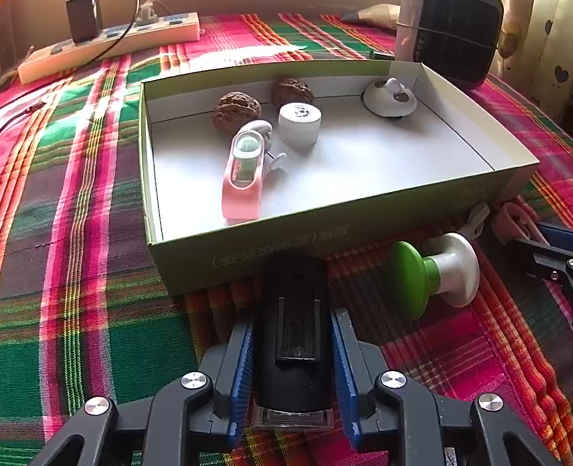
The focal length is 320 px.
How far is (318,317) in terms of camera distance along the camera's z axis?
111mm

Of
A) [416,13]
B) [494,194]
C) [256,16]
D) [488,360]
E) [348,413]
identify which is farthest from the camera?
[256,16]

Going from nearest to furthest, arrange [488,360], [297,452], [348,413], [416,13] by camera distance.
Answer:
[348,413], [297,452], [488,360], [416,13]

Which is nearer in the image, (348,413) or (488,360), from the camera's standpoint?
(348,413)

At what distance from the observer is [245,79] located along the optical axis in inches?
8.44

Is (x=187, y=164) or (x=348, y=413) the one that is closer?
(x=348, y=413)

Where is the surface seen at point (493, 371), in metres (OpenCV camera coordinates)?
(0.095, 0.063, 0.117)

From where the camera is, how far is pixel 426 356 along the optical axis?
0.403ft

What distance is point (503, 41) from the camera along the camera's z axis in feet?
1.271

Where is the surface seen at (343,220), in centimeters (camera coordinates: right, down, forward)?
(2.3, -0.5, 13.2)

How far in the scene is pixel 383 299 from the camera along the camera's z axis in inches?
5.51

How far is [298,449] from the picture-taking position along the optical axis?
9.8 cm

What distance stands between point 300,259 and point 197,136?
0.126 m

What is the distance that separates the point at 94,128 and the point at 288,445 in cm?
24.4

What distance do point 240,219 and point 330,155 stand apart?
78mm

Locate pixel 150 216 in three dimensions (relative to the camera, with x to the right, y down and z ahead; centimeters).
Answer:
(-5.3, -0.6, 11.9)

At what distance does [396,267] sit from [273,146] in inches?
4.47

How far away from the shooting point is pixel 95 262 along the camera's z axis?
0.140 meters

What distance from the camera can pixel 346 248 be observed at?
5.96 inches

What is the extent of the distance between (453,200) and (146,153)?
0.162m

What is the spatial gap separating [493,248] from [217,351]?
0.163m

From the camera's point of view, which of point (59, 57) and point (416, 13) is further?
point (59, 57)

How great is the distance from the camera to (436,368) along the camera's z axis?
0.393 ft
